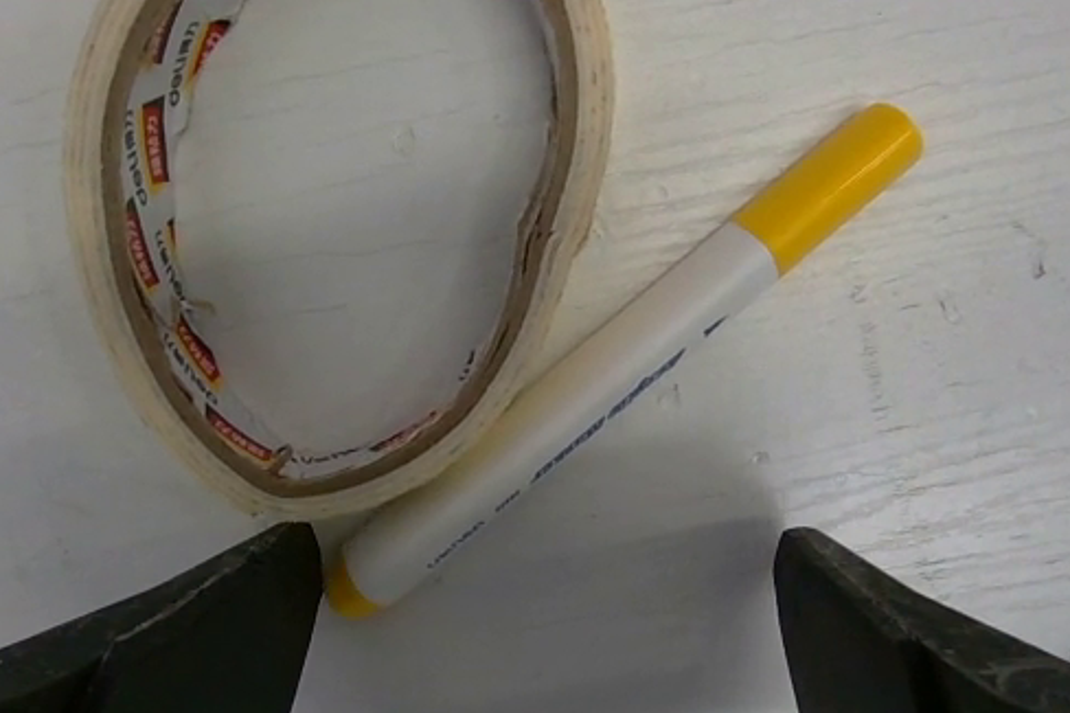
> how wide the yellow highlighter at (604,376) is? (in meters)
0.013
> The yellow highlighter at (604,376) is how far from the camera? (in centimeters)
13.9
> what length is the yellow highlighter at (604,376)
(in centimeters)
12.3
